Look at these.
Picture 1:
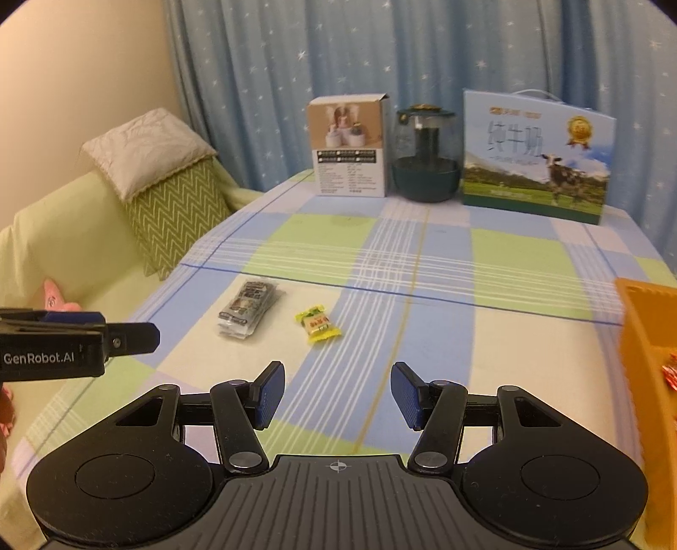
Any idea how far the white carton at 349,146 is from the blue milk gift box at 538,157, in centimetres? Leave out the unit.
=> 33.1
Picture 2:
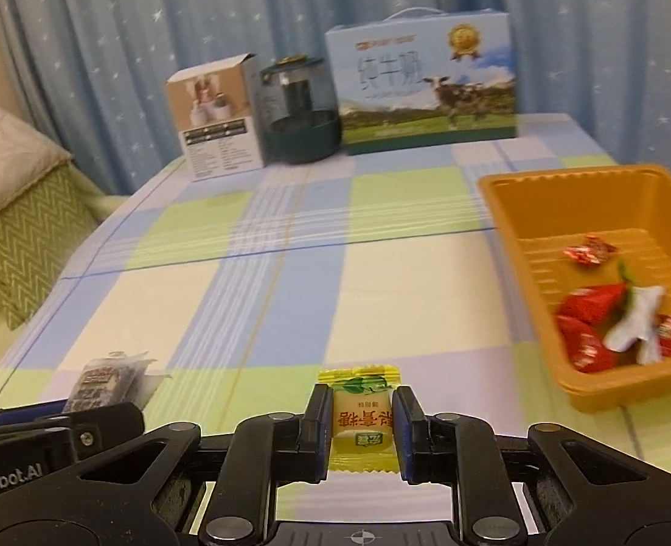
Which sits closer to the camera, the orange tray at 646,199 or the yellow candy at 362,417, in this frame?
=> yellow candy
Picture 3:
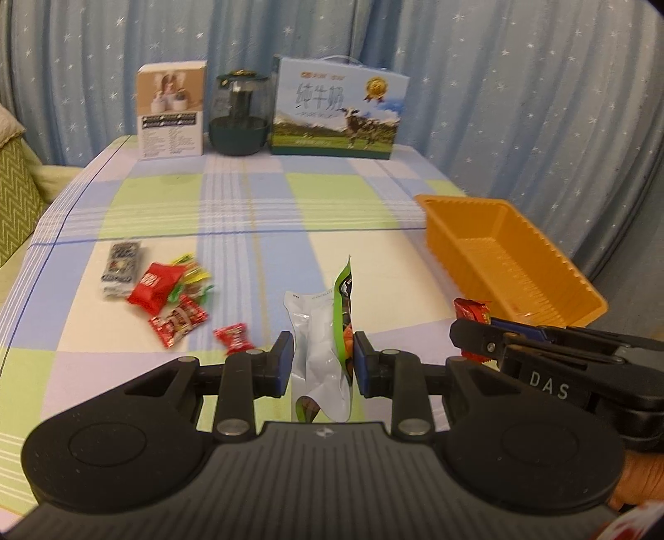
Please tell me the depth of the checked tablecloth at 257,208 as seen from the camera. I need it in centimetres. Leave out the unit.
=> 44.8
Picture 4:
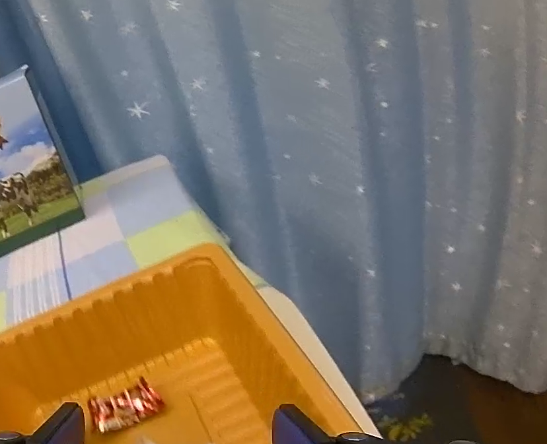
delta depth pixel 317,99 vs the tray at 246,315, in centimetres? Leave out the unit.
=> 46.6
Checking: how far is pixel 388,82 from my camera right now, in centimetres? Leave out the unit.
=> 81.6
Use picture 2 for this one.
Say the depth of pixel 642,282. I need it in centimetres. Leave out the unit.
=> 35.5
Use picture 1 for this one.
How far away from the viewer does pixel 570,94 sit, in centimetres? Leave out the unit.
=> 47.8
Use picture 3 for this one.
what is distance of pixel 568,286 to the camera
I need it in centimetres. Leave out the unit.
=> 36.1
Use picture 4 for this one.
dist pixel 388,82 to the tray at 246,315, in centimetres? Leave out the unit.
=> 62.6
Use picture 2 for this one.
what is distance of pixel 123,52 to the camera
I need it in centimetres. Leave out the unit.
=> 117.1
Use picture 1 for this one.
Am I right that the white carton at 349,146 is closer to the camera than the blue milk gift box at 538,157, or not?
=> No
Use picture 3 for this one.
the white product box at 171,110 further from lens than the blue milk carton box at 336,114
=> No
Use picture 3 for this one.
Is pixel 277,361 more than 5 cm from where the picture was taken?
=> Yes
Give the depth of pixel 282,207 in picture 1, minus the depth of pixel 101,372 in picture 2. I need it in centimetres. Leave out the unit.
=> 38.3
